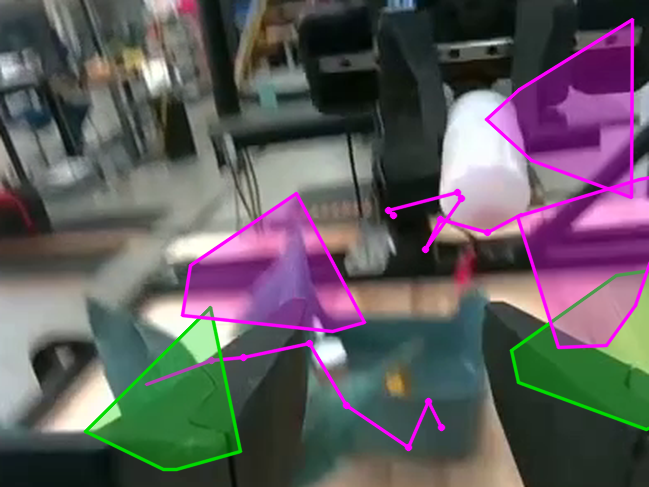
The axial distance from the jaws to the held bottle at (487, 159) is 9.5 cm.
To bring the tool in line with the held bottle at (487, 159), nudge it right.
